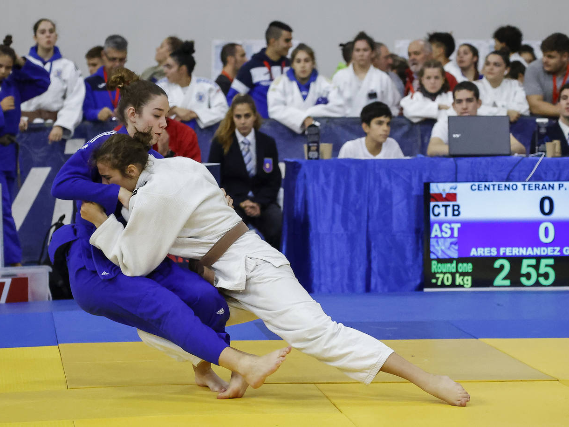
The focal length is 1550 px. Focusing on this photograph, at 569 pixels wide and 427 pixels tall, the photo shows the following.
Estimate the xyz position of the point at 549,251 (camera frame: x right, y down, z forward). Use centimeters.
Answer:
(193, 27, 1129)

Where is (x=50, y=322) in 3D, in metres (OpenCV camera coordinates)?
(-1.41, 0.66, 9.35)

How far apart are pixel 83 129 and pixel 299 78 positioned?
2336 mm

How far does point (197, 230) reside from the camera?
19.2 ft

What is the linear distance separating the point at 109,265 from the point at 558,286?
242 inches

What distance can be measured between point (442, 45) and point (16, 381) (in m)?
11.8

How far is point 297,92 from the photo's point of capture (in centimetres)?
1480

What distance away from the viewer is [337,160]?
11492 mm

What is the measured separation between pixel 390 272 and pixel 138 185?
5784 mm

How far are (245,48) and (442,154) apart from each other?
8170mm

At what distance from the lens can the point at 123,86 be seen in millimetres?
6512

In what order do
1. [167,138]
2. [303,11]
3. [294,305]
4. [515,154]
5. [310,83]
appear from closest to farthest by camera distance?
[294,305] → [167,138] → [515,154] → [310,83] → [303,11]

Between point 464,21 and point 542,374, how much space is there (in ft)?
49.9

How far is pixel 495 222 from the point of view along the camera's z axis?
11180 mm

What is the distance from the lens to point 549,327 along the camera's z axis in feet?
29.1

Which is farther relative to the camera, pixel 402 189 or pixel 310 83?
pixel 310 83

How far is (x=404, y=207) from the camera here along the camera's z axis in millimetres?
11430

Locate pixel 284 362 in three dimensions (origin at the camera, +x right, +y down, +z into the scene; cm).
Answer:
(0, 70, 727)

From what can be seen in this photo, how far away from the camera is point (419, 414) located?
17.6 feet

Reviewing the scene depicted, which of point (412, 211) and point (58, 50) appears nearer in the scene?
point (412, 211)

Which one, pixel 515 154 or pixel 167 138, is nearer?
pixel 167 138

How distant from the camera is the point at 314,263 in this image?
37.6 feet

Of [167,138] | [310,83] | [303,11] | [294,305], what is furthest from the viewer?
[303,11]
